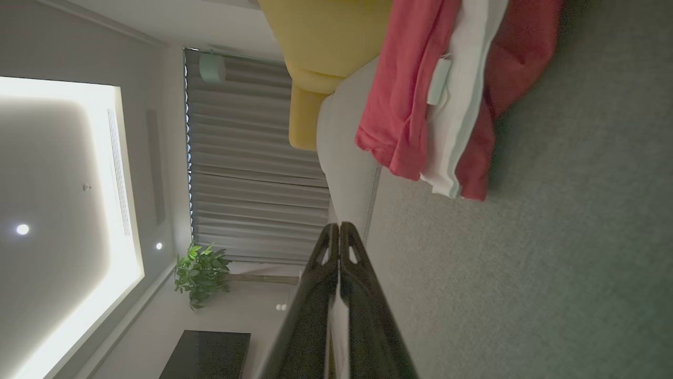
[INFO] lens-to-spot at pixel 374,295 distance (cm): 7
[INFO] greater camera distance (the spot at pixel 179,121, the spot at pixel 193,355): spot at pixel 179,121
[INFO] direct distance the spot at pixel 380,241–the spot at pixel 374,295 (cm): 28
